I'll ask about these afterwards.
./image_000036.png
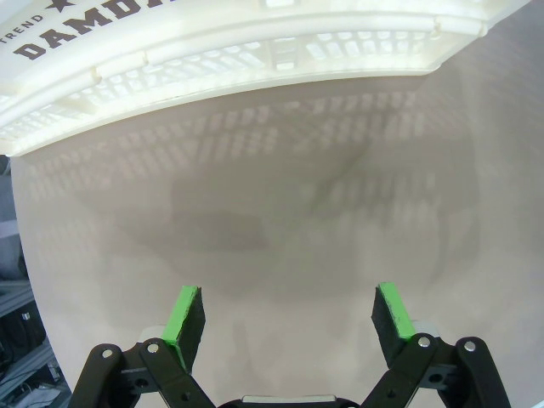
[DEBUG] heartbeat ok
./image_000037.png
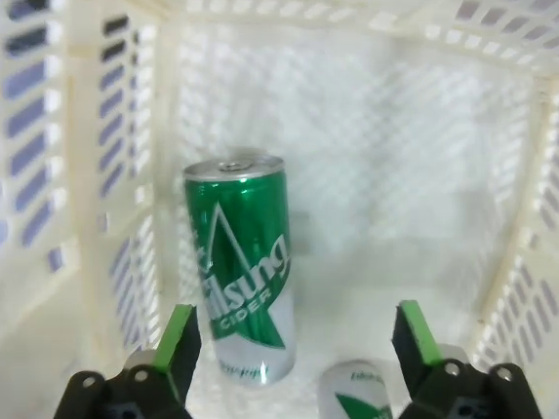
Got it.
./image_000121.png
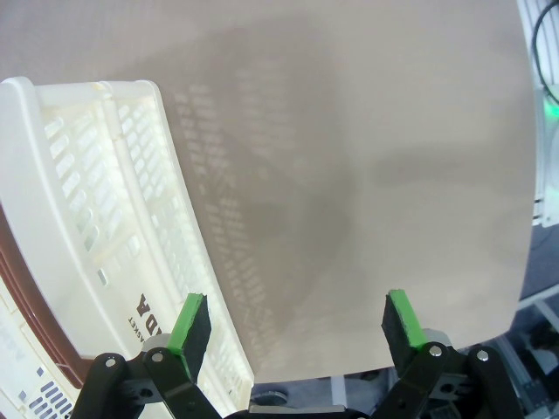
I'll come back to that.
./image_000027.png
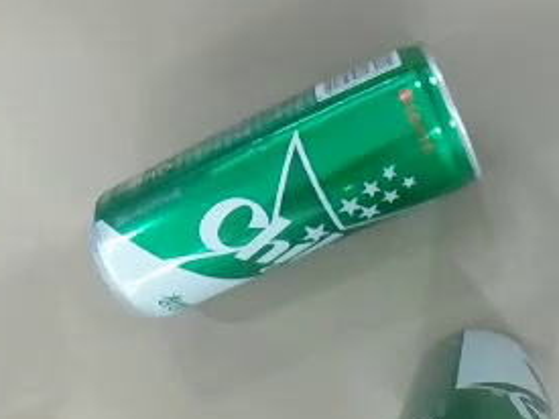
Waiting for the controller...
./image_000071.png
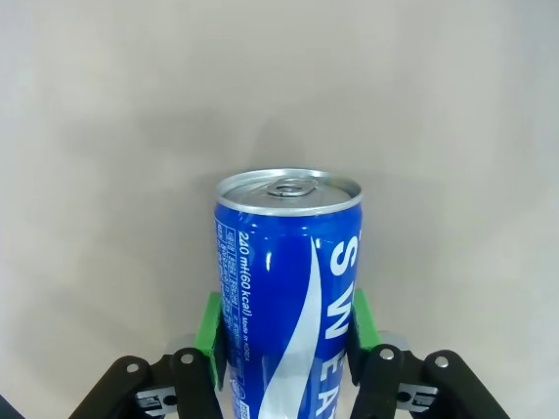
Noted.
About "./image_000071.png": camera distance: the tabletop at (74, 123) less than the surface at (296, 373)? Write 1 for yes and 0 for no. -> 0
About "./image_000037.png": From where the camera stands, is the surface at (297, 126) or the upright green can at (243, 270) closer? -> upright green can at (243, 270)
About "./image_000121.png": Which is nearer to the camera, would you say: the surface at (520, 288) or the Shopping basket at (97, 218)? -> Shopping basket at (97, 218)
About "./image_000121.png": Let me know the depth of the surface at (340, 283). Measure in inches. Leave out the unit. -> 12.5
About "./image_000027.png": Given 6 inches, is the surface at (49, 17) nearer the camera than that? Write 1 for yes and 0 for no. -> 0
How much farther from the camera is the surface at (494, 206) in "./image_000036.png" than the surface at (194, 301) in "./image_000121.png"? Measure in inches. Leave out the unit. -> 2.9
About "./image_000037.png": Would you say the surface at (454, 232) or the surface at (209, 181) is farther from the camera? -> surface at (454, 232)
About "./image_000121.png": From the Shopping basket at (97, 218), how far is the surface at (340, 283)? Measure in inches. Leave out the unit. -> 9.5
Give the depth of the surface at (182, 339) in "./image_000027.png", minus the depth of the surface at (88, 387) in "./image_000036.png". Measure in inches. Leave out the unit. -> 9.1
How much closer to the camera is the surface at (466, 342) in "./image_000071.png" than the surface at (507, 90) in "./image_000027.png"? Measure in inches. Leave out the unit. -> 3.7
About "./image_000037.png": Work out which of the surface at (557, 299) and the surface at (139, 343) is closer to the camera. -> surface at (557, 299)
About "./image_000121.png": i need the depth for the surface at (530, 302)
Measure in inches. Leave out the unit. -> 51.6
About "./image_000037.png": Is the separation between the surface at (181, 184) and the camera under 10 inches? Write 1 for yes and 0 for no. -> 1
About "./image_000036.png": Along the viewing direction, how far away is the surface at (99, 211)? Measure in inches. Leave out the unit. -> 8.6
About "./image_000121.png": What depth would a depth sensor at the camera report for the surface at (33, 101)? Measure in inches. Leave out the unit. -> 4.3
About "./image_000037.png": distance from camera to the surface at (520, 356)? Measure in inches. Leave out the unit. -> 6.6
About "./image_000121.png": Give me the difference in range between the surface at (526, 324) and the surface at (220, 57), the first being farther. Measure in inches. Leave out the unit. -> 44.5
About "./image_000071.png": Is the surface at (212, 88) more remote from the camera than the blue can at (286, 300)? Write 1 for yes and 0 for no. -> 1
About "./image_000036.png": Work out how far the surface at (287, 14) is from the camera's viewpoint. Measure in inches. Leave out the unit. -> 4.1
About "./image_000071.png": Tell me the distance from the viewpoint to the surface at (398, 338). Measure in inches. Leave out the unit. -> 4.5
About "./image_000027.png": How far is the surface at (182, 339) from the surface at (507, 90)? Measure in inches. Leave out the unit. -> 6.3
